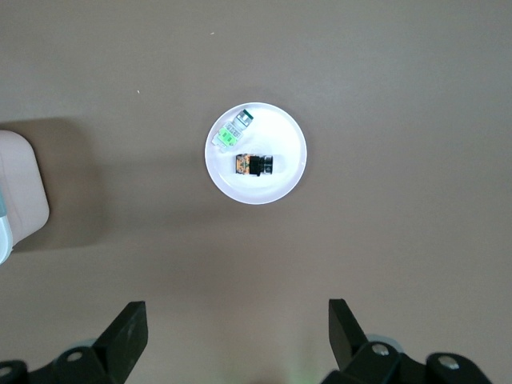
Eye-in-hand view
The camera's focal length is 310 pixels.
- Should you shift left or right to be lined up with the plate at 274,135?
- Right.
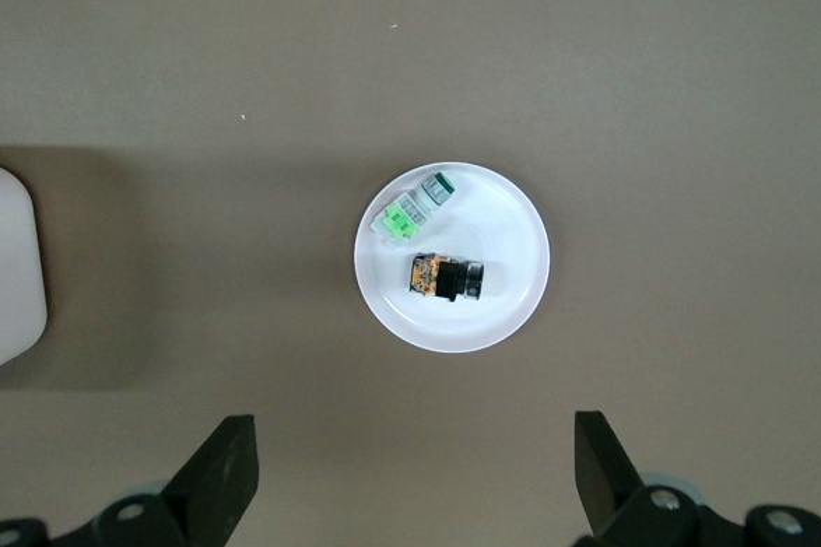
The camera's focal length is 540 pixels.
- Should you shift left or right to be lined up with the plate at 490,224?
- Right.
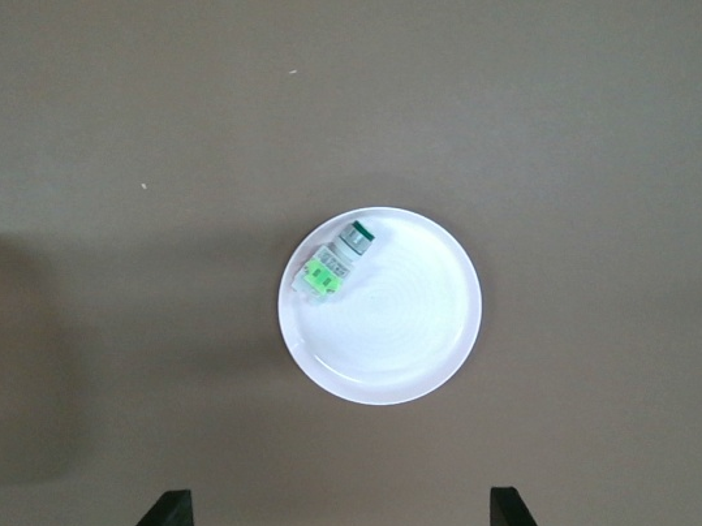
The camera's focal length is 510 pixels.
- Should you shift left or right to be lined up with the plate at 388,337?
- Right.
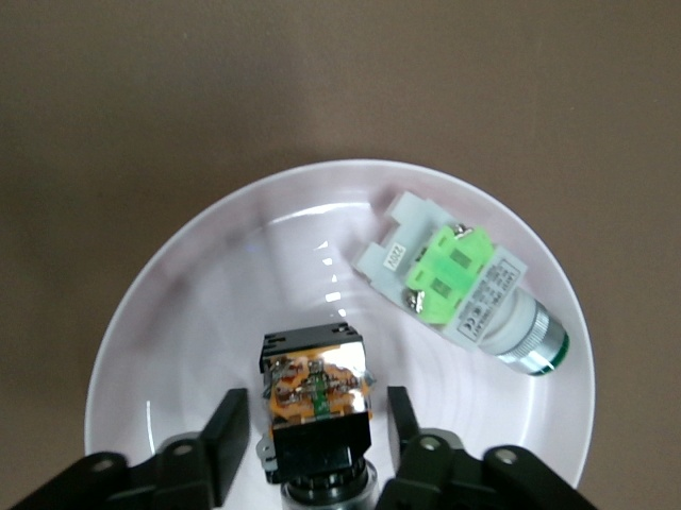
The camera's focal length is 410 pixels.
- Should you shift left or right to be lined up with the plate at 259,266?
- Left.
